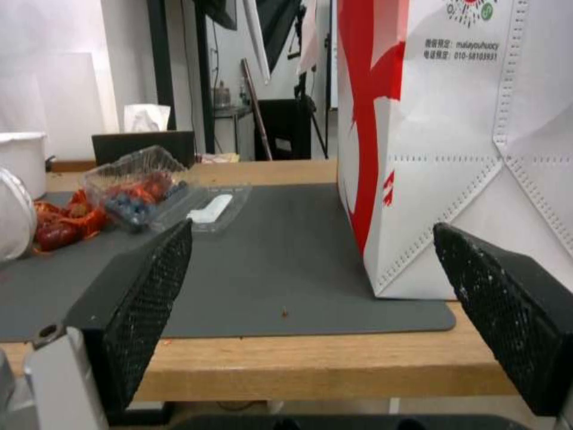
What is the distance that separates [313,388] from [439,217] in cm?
14.3

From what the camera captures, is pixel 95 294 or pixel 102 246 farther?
pixel 102 246

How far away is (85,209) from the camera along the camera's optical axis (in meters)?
0.42

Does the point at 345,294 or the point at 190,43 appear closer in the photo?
the point at 345,294

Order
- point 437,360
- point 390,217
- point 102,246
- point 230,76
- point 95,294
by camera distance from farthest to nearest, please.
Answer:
point 230,76, point 102,246, point 390,217, point 437,360, point 95,294

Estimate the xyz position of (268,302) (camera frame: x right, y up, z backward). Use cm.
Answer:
(-1.7, -5.9, -26.5)

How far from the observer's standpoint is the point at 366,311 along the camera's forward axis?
24.4cm

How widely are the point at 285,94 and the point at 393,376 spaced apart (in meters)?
2.63

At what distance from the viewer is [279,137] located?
2688 mm

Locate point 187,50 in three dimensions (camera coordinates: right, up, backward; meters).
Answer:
(-0.426, 0.534, -1.234)

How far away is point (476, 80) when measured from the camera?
212mm

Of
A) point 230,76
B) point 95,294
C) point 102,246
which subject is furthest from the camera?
point 230,76

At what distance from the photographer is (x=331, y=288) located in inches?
10.89

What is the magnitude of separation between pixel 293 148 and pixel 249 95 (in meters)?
0.52

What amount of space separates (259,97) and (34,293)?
2.54 m

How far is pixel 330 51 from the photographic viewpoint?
94.38 inches

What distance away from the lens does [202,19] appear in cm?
130.1

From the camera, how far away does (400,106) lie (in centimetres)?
21.9

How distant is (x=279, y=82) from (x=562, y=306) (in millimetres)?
2728

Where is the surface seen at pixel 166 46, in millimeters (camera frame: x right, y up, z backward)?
(-386, 407, -919)

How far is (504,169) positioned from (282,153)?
2.53 m

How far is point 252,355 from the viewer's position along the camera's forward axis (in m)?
0.21
